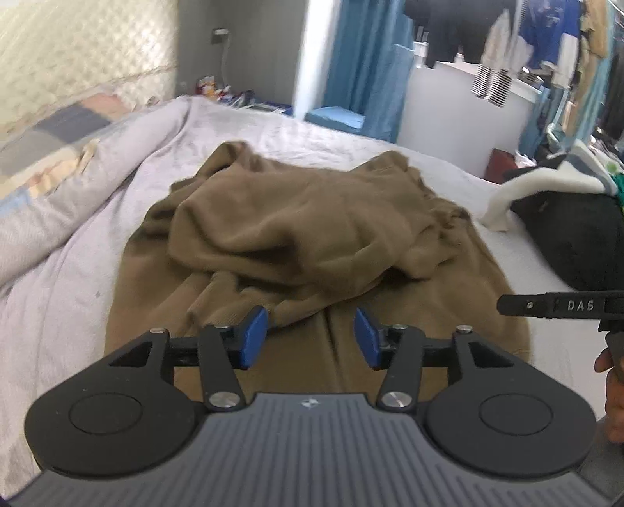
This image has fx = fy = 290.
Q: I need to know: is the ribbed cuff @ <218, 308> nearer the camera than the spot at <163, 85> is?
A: yes
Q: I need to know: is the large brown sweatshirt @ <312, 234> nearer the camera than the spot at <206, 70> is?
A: yes
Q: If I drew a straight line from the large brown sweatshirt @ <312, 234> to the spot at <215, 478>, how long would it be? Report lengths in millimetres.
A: 272 millimetres
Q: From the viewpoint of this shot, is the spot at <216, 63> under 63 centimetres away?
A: no
